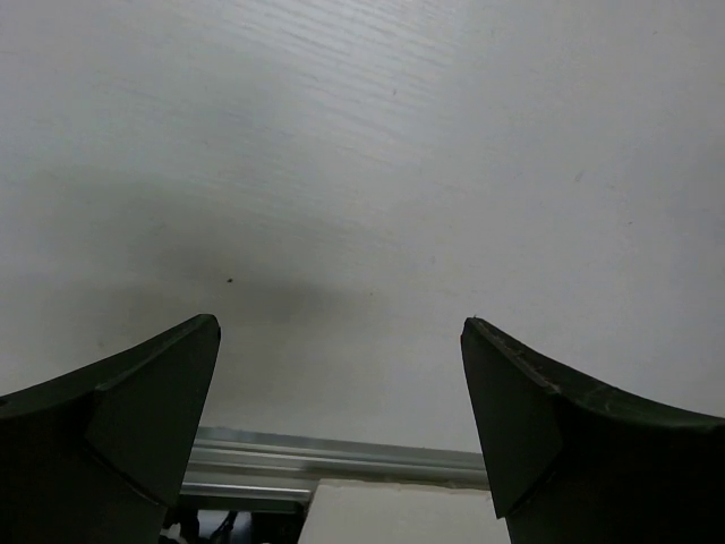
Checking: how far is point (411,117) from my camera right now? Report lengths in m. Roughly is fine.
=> 0.22m.
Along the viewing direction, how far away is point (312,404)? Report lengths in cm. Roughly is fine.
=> 27cm.
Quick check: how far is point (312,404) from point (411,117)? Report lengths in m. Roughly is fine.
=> 0.18m.
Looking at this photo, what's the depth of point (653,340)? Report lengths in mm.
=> 319mm.
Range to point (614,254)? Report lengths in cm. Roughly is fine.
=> 28cm.
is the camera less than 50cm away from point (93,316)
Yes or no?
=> Yes.
